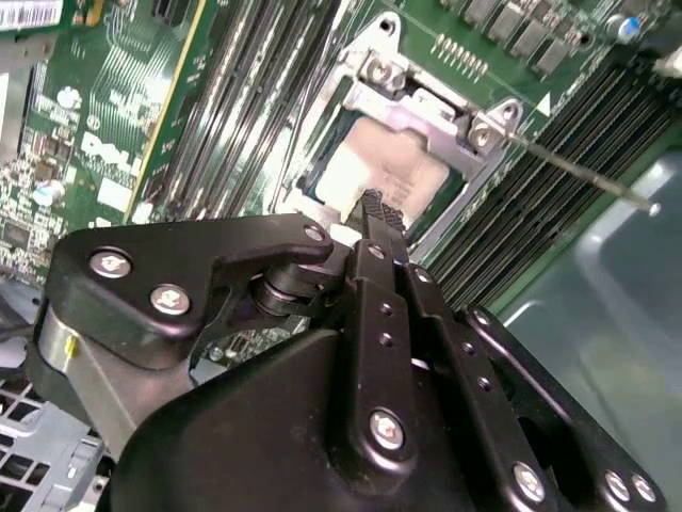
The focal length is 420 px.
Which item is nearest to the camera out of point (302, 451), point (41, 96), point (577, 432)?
point (302, 451)

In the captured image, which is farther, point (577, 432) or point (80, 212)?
point (80, 212)

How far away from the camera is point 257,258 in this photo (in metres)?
0.096

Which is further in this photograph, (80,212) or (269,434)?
(80,212)

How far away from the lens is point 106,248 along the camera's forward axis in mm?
74

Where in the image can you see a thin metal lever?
(581, 172)

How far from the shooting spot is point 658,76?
0.139m

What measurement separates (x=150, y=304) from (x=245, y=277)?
3.2 cm

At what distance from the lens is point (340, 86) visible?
0.157 meters

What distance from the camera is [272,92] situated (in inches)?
6.20

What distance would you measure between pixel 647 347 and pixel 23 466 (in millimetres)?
282

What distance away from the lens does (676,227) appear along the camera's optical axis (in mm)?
154

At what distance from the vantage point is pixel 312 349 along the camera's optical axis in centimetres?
8.2

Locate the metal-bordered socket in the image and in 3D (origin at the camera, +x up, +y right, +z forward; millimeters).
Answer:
(426, 101), at (54, 31, 149)

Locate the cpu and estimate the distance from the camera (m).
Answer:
(400, 172), 0.166 m

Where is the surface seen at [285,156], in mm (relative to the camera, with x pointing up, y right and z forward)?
(39, -22, 171)

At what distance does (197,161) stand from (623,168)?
0.559 feet

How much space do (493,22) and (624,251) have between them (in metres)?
0.103

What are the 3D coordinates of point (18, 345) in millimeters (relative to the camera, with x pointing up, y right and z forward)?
(-55, -192, 250)

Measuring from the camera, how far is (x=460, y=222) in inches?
7.25
